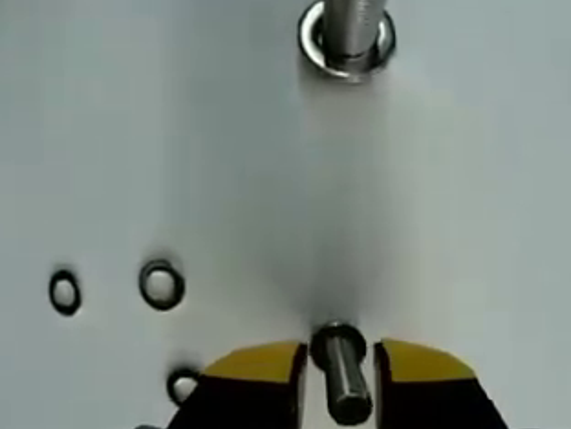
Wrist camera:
<question>At what distance from the camera does the surface at (59, 413) appear? No need to be exact.</question>
<answer>14 cm</answer>
<question>Where along the depth axis is the surface at (564, 147), counting from the camera? No need to be exact.</question>
<answer>13 cm</answer>
<question>Of the surface at (427, 132) and the surface at (48, 28), is the latter farther from the camera? (yes/no)</question>
<answer>Yes</answer>
<question>Work out how far the surface at (564, 147) is from the surface at (522, 308). No need to be exact.</question>
<answer>7 cm</answer>
<question>What depth would a depth sensor at the camera report for the surface at (365, 6)? No need to be exact.</question>
<answer>10 cm</answer>
<question>Measure how far the surface at (427, 132) and the surface at (302, 158) are from each other. No need to be exact.</question>
<answer>5 cm</answer>
